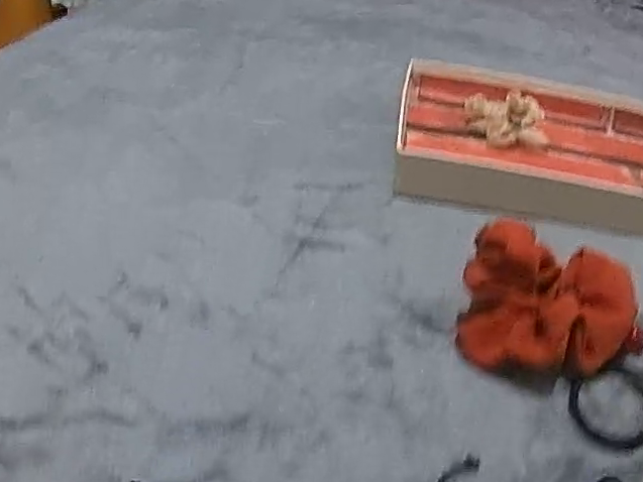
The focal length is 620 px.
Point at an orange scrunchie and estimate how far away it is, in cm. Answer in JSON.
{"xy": [543, 312], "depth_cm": 26.4}
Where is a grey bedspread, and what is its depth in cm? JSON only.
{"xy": [64, 307], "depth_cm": 28.4}
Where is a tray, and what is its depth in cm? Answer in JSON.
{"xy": [588, 201], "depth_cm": 39.4}
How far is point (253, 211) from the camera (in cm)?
37.5
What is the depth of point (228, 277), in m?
0.318
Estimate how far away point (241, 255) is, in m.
0.336
